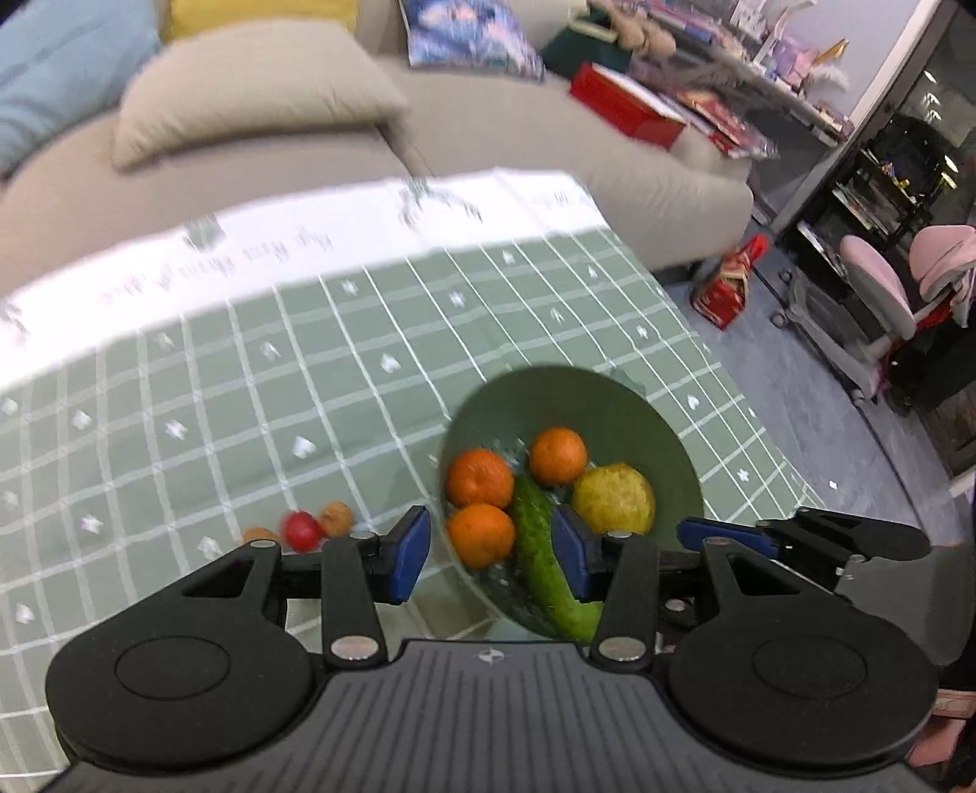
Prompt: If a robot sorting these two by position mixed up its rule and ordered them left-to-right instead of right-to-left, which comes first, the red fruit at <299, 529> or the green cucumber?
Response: The red fruit

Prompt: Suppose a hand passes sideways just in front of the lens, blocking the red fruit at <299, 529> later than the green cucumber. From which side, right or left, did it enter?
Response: Right

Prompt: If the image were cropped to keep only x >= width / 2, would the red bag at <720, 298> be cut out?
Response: No

